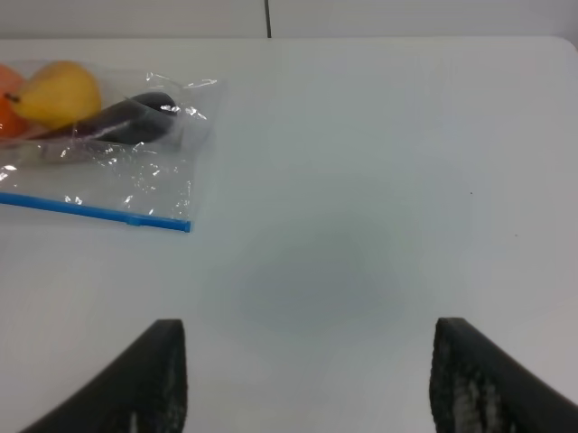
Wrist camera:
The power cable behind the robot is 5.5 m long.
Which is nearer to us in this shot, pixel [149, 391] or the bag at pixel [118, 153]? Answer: pixel [149, 391]
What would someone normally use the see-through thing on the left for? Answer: Storing food or small items.
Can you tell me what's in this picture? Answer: A clear plastic bag with a blue strip along its edge holds a yellow item, an orange-red item and a dark elongated item on a pale surface, with two dark gripper fingers at the bottom.
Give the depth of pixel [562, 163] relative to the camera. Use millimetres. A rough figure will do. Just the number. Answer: 523
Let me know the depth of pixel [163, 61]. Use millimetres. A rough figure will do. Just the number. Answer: 654
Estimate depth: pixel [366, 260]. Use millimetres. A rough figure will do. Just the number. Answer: 454
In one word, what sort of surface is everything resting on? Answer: Table
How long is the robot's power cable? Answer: The power cable is 5.5 m long.
